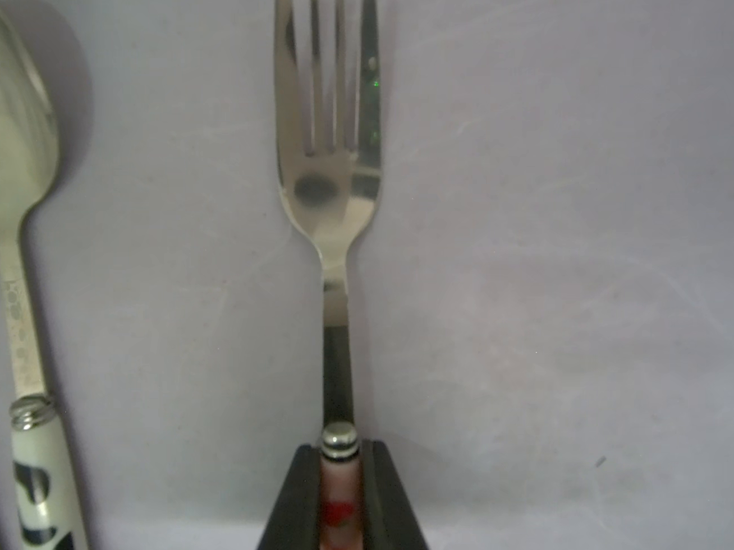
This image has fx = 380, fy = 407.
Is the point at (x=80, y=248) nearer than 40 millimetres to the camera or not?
no

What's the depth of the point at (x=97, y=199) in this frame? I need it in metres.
The estimated depth of the point at (x=97, y=199) from the camera is 0.083 metres.

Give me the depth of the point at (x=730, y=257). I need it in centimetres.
From the viewpoint of this photo, the point at (x=730, y=257) is 9.5 centimetres away.

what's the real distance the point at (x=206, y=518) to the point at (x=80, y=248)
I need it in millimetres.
The real-world distance between the point at (x=206, y=518) and the point at (x=80, y=248) is approximately 76 millimetres.

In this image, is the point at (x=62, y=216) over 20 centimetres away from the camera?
no

